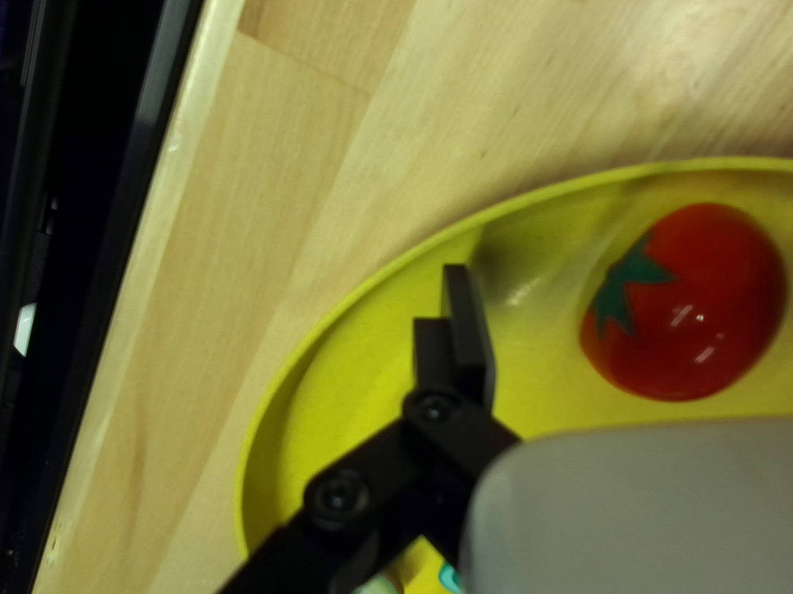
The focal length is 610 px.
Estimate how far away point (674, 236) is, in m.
0.156
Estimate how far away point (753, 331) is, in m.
0.152
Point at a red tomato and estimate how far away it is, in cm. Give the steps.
Pixel: (690, 302)
Edge pixels: (615, 385), (764, 232)
Apparent span = √((764 - 615)² + (385 - 232)²) = 214 px
Actual span ≈ 5.4 cm
Depth = focal length × actual span / apparent span = 610 × 5.4 / 214 = 15.4 cm
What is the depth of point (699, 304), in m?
0.150
